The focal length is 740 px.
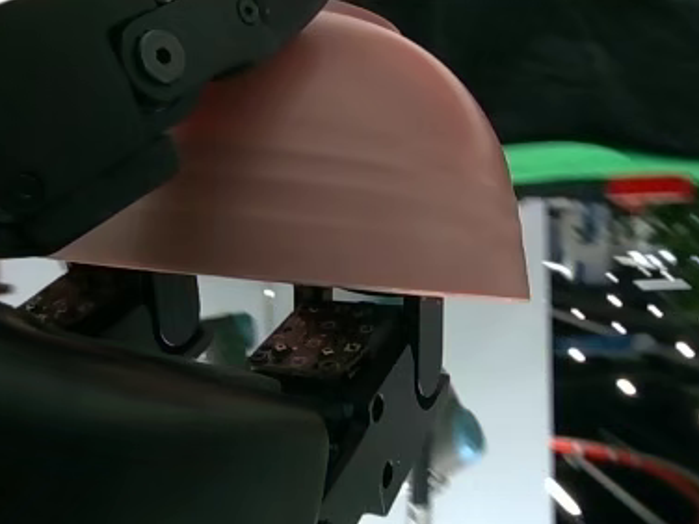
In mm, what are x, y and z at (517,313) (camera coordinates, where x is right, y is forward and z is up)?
(483, 2130, -145)

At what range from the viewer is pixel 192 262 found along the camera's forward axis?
10.9 cm

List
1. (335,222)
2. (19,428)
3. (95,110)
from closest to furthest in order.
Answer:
1. (19,428)
2. (95,110)
3. (335,222)

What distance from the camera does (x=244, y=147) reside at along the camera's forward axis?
111 mm

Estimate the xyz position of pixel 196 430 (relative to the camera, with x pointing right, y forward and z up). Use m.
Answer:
(-0.015, 0.073, -0.017)

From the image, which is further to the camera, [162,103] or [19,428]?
[162,103]

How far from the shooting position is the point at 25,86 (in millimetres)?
77

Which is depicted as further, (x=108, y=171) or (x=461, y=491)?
(x=461, y=491)

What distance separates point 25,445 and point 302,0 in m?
0.077

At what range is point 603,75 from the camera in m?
0.769

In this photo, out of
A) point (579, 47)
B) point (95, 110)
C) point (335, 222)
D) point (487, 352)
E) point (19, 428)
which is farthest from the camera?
point (487, 352)

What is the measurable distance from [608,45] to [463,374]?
59.05 inches

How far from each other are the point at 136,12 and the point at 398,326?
0.067m

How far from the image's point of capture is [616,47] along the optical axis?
759 millimetres

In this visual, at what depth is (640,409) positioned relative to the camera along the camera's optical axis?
4909 millimetres

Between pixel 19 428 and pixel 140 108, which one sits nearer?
pixel 19 428

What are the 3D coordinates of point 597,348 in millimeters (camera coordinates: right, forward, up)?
(1640, 4910, -567)

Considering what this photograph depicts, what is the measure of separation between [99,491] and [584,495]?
5.362 metres

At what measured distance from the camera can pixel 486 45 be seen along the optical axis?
768 millimetres

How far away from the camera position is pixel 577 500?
4.966 meters

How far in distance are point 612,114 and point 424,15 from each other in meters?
0.228

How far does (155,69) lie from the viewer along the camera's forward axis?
0.087m

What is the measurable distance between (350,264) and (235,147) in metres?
0.025
